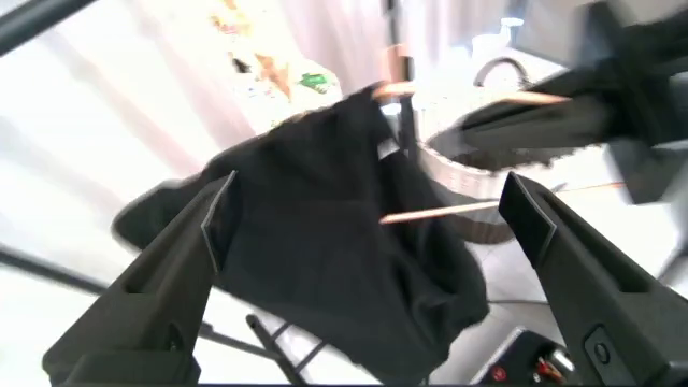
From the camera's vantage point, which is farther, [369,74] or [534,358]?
[369,74]

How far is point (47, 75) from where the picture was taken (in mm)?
872

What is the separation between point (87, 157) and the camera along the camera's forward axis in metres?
1.059

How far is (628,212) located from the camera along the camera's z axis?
3.863 ft

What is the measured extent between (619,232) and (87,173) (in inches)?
68.67

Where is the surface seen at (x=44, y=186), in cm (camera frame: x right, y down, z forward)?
(-88.6, -2.9, 102.3)

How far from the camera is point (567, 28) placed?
1483 millimetres

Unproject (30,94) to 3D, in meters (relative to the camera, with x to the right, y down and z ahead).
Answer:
(-0.792, -0.260, 0.873)

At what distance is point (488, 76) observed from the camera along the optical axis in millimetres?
1037

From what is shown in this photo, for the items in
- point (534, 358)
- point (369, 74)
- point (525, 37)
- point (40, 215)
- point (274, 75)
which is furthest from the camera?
point (525, 37)

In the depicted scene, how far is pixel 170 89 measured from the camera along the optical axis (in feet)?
3.578

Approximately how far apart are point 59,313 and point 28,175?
604 mm

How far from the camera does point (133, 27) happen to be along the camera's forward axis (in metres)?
0.910

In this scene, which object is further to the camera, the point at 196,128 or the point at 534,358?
the point at 196,128

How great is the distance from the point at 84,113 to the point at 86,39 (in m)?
0.211

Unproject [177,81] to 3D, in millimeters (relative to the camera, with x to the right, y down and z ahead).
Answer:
(-517, -362, 1087)

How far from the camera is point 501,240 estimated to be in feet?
3.916

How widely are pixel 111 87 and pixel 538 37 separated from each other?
1741 millimetres

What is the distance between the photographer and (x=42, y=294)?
47.09 inches

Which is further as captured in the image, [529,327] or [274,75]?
[529,327]

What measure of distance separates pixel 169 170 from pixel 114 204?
0.214 m

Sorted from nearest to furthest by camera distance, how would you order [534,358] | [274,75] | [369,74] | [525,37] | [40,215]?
[274,75] < [534,358] < [40,215] < [369,74] < [525,37]

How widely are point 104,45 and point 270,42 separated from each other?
0.672 m
